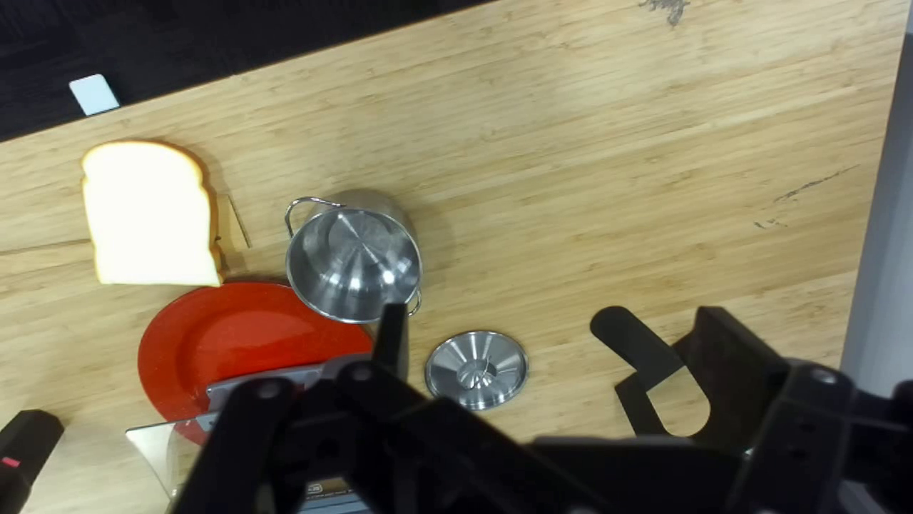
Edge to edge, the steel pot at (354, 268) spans 121 millimetres.
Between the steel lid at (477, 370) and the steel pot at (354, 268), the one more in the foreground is the steel pot.
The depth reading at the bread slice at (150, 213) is 472 millimetres.
